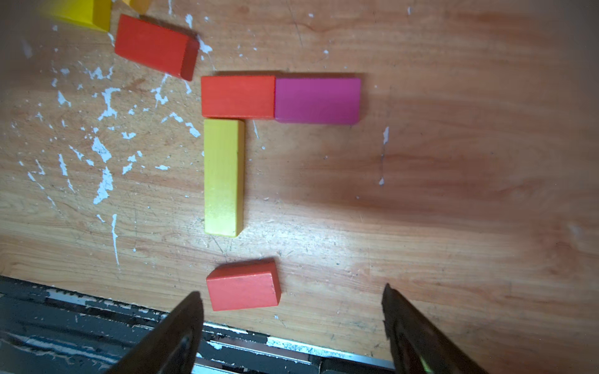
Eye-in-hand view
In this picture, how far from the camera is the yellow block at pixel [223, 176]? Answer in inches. about 7 inches
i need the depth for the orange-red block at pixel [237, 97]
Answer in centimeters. about 16 centimeters
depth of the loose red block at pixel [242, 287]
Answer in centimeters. about 18 centimeters
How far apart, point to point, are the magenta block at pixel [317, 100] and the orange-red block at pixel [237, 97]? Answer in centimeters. about 6 centimeters
